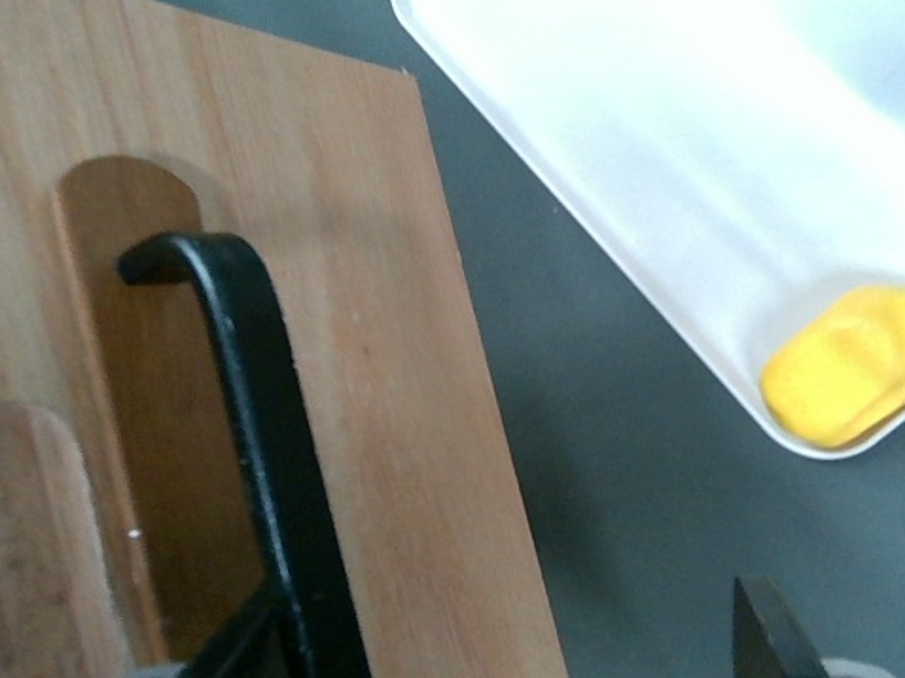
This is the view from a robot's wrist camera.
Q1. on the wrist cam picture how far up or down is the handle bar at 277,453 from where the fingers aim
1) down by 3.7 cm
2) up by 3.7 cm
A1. 2)

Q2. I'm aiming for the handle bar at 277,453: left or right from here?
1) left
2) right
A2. 1)

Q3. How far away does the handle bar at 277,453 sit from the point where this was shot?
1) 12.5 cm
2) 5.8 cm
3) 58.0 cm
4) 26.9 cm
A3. 1)

